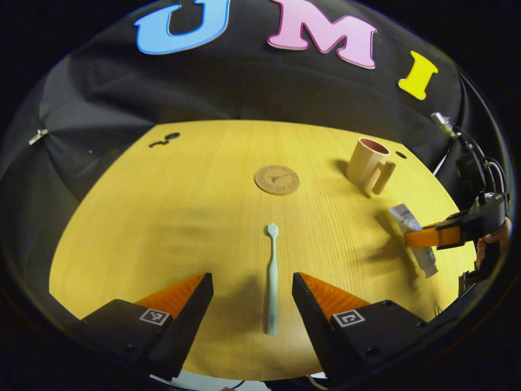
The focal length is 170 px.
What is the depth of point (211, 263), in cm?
21.2
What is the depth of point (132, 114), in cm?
44.0
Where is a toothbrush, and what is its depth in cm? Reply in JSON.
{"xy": [272, 279], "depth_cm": 19.7}
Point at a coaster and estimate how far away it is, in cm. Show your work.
Position in the image: (276, 180)
Edges: (254, 180), (299, 180)
Size in pixels = 299 - 254 = 45 px
Real size: about 9.2 cm
Depth = focal length * real size / size in pixels = 170 * 9.2 / 45 = 34.8 cm
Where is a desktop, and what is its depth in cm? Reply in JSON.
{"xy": [168, 216], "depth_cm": 26.2}
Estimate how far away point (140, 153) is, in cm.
40.7
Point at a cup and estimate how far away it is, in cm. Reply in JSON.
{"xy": [368, 163], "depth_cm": 29.4}
